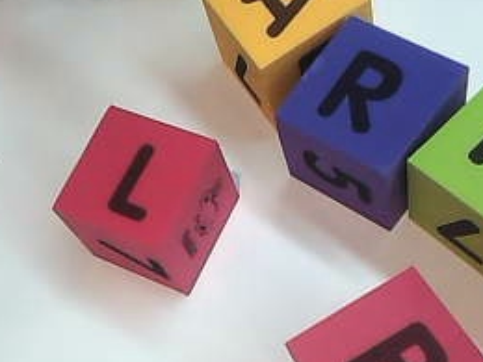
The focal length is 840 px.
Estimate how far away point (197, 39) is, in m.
0.404
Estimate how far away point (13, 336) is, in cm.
37.9
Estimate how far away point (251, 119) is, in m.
0.381
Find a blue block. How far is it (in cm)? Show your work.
Position in the image: (376, 93)
Edges: (325, 193), (406, 41)
Size in pixels = √((406 - 325)² + (193 - 41)²) = 172 px
True size ≈ 6.7 cm
Depth = focal length × true size / size in pixels = 840 × 6.7 / 172 = 32.7 cm
